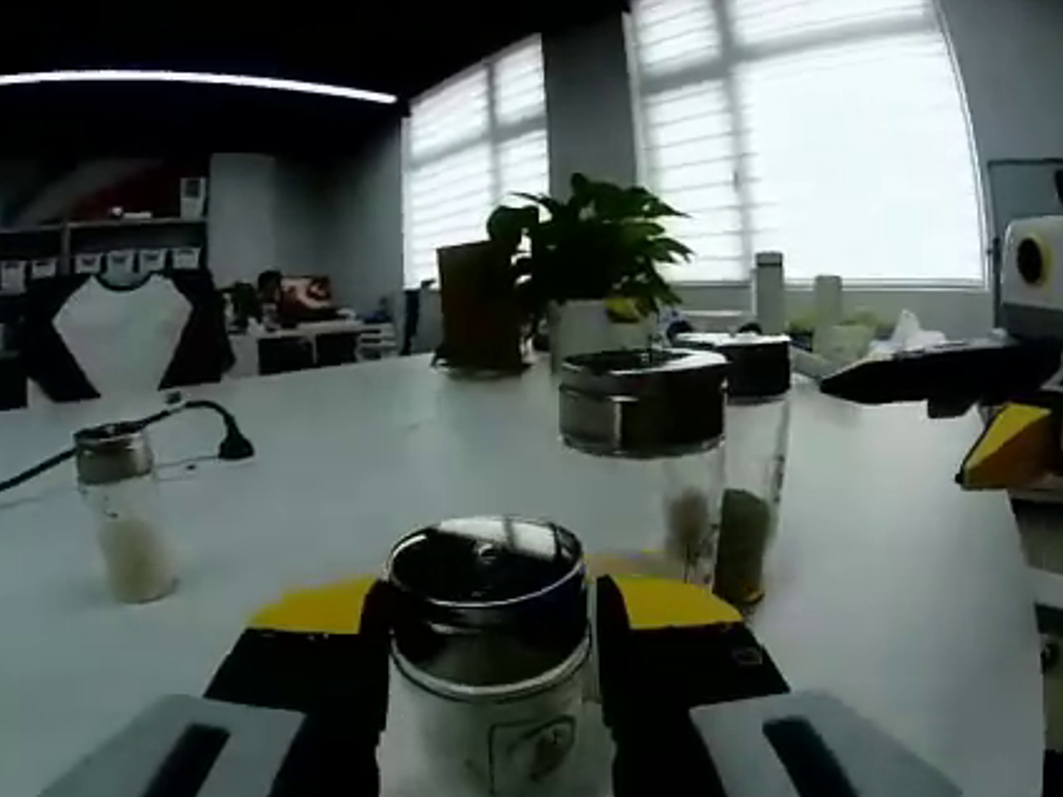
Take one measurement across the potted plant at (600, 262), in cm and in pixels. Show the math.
Physical span ≈ 28.8 cm
Edges: (520, 292), (668, 237)
Apparent span = √((668 − 520)² + (292 − 237)²) = 158 px
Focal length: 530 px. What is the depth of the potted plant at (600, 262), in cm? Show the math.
Depth = focal length × physical span ÷ apparent span = 530 × 28.8 ÷ 158 = 96.6 cm
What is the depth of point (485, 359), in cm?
101.4
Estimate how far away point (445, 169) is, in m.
3.92
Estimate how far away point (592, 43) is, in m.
2.70
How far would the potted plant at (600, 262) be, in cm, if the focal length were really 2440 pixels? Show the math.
Depth = focal length × physical span ÷ apparent span = 2440 × 28.8 ÷ 158 = 444.8 cm
